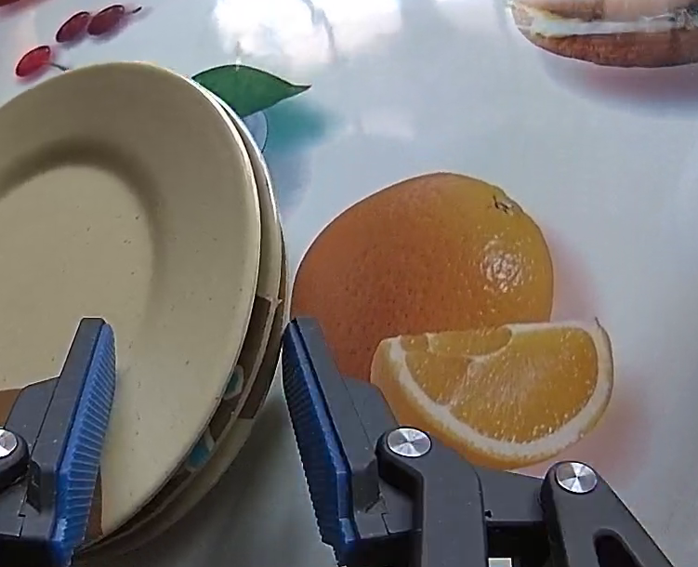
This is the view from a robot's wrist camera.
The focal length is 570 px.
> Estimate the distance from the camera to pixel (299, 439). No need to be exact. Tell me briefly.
11 centimeters or so.
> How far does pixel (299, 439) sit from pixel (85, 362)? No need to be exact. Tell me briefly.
Best guess: 4 centimeters.
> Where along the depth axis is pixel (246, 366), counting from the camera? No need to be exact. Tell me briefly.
Maybe 11 centimeters.
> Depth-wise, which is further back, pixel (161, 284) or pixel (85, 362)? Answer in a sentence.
It would be pixel (161, 284).
